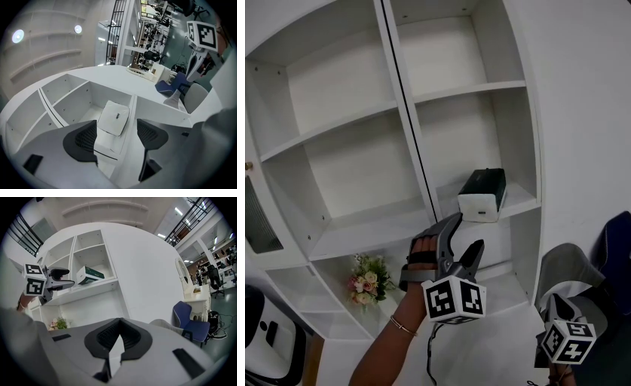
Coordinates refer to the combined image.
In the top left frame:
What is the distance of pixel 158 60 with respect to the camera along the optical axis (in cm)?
232.0

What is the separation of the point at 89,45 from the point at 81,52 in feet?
2.988

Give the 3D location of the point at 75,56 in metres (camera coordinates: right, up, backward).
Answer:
(-3.270, 2.868, -3.255)

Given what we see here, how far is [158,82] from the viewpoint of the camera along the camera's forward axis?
3.759 ft

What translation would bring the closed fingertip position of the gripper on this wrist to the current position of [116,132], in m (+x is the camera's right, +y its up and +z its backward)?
(-0.011, -0.054, -0.022)

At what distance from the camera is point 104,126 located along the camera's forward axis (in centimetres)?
13.8

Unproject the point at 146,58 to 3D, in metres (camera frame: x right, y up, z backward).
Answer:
(1.505, 1.825, -2.441)

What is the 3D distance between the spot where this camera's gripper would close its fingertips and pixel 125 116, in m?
0.044

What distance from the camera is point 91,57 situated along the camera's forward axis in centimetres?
387.0

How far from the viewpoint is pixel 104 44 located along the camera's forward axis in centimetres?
362.6

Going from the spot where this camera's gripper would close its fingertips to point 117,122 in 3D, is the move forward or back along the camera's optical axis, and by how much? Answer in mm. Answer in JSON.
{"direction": "forward", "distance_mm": 33}

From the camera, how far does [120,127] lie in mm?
138

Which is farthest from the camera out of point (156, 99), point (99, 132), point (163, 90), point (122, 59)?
point (122, 59)

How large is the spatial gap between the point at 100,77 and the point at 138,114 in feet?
2.776

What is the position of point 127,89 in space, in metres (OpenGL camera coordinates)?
(0.129, 0.054, -0.766)

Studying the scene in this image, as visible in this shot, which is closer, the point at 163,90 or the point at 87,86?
the point at 87,86

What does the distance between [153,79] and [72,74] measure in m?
1.565

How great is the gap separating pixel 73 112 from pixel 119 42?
4.241 metres

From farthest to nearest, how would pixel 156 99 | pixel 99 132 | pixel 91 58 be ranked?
pixel 91 58 > pixel 156 99 > pixel 99 132

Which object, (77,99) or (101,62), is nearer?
(77,99)

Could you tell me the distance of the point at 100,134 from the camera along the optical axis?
314 mm

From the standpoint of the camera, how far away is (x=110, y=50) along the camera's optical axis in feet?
11.598

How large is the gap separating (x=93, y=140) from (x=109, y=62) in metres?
4.957

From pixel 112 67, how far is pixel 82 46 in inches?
158.34

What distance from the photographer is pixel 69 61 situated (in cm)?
294.7

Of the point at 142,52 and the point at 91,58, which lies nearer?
the point at 142,52

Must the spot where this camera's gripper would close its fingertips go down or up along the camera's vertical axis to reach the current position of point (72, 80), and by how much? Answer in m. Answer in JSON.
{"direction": "up", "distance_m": 0.166}
